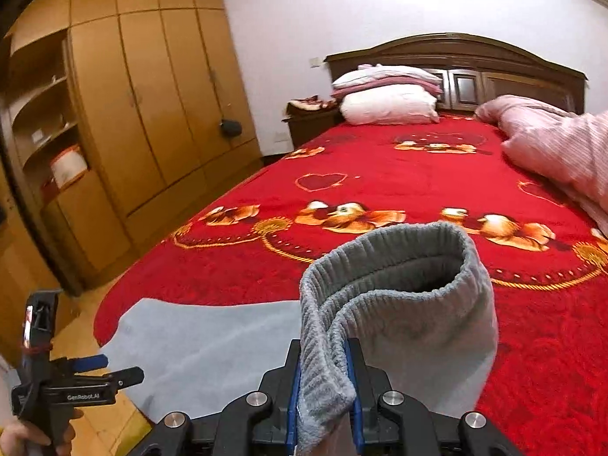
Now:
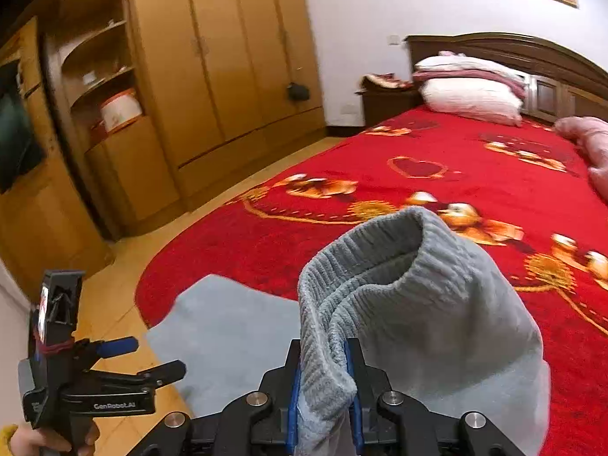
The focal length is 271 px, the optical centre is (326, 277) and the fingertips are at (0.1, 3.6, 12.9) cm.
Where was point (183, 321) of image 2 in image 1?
[126, 337]
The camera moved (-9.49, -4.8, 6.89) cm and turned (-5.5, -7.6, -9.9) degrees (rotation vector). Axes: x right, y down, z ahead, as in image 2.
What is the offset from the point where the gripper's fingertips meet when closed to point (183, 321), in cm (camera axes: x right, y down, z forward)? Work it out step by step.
Same point in image 1: (126, 337)
Lens distortion: large, but it has little effect on this depth
Without the rotation = (126, 337) rotated by (5.5, 7.6, 9.9) degrees = (174, 278)
Disparity in y = 278 - 321 = -43 px
Pixels from centre = 278 - 277 = 1 px
Depth = (focal length * move down - pixels from centre * move ahead) / disparity = (271 * (-4.8) - 1 * 6.89) / (-43) = (-1300.8 - 6.89) / (-43) = -1307.69 / (-43) = 30.4 cm
Right of the camera: about -18.0 cm
Down from the camera: about 5.7 cm
Offset = (right, down, depth) - fingertips = (-18.0, 5.7, 30.4) - (0.1, 3.6, 12.9) = (-18.1, 2.1, 17.5) cm
Would the fingertips close on that exact spot? no
